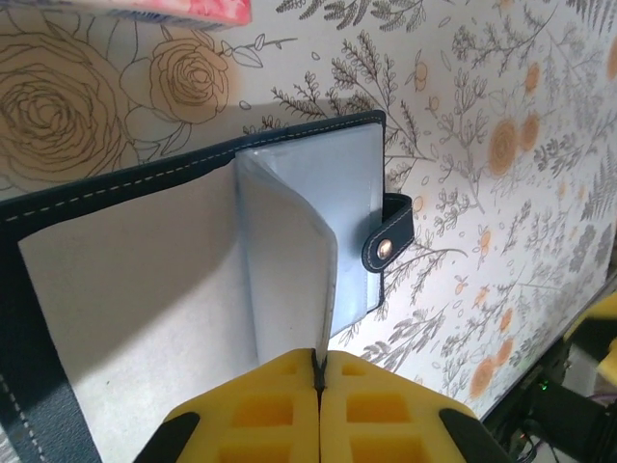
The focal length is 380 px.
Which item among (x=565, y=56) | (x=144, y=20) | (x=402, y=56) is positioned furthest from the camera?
(x=565, y=56)

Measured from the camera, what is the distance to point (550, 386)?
399 millimetres

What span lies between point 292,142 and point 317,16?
0.05 m

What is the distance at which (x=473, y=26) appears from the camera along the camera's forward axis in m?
0.21

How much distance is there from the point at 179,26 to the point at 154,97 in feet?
0.08

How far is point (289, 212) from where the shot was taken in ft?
0.36

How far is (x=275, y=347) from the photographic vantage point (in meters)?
0.14

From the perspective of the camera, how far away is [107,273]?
0.11 metres

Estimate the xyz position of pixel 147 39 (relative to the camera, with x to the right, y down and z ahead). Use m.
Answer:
(-0.049, -0.057, 0.110)

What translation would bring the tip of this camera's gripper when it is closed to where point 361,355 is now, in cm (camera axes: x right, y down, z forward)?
(2.6, 3.5, 11.8)

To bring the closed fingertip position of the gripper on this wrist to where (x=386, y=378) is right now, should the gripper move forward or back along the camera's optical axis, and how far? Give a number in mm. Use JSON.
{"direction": "back", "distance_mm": 20}

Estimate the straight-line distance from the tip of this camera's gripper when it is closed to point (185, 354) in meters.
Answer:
0.06

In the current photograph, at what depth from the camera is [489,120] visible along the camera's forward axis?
24.0cm

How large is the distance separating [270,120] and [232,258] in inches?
2.13

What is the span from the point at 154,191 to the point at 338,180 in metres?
0.07

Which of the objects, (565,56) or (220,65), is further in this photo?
(565,56)

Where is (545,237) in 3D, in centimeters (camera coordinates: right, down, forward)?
(22.0, 0.5, 35.1)

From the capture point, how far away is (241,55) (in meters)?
0.13

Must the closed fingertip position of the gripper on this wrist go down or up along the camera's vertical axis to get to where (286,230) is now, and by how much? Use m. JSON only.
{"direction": "up", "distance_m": 0.035}

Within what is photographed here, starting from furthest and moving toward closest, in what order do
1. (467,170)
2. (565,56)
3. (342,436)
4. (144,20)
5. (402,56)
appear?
(565,56), (467,170), (402,56), (144,20), (342,436)

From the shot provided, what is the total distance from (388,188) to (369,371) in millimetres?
131

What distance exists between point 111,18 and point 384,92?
116 millimetres

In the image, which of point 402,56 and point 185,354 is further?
point 402,56

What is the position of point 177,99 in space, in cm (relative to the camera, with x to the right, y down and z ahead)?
(-4.3, -4.2, 12.0)

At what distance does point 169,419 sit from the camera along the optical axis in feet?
0.20

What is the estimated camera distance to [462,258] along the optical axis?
0.26 m

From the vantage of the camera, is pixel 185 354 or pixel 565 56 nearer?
pixel 185 354
